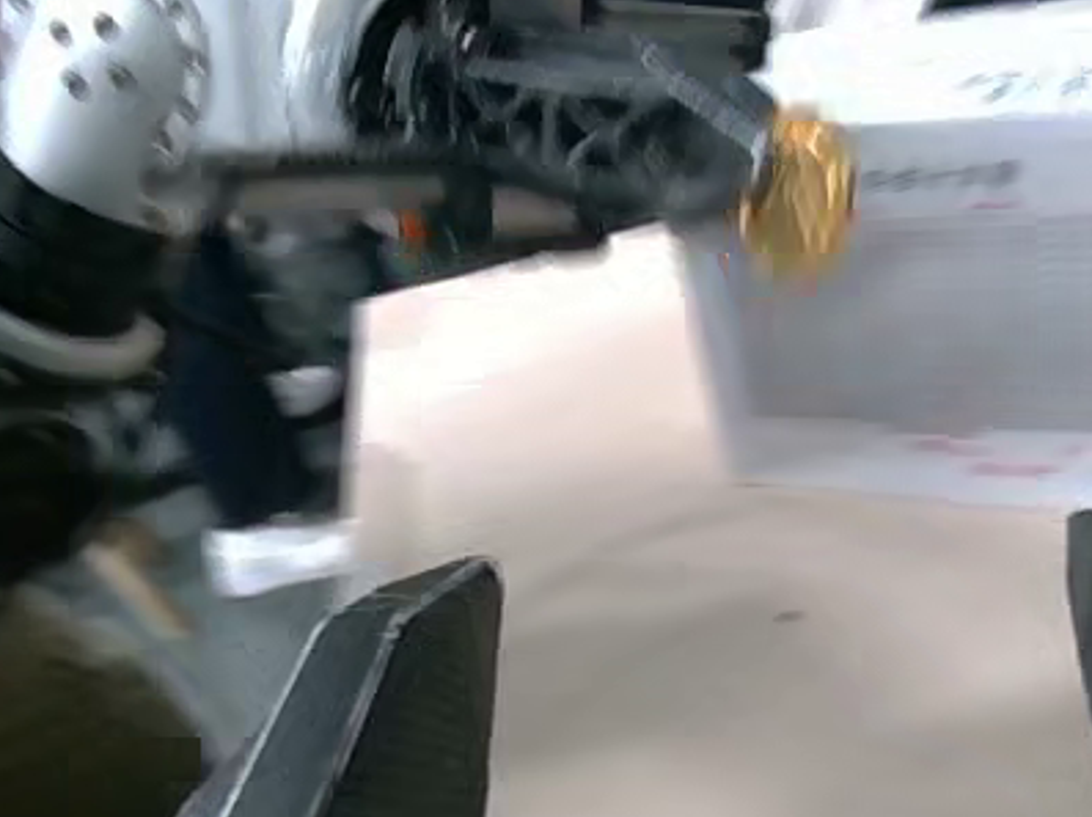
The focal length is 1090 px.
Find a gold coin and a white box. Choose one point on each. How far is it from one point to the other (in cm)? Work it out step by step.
Gold coin: at (799, 213), depth ≈ 14.4 cm
White box: at (980, 358), depth ≈ 35.0 cm
Offset across the image ≈ 8.3 cm
Depth offset = 35.0 - 14.4 = 20.6 cm
Straight-line distance = sqrt(offset across the image^2 + depth offset^2) = sqrt(8.3^2 + 20.6^2) = 22.2 cm
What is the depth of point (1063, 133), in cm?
30.3
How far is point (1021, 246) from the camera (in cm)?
32.5
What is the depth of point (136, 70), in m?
0.258
